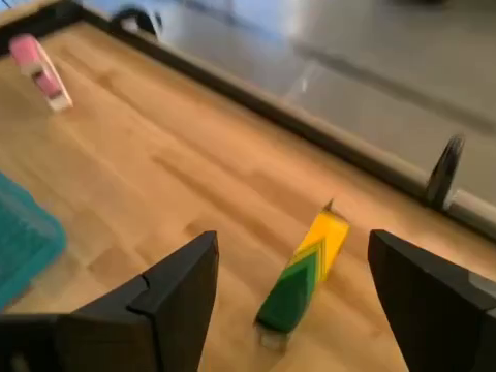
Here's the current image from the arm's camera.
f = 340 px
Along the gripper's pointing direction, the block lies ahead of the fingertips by 0.12 m.
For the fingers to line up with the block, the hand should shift 0.02 m to the right.
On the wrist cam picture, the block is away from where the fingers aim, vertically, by 0.09 m down.
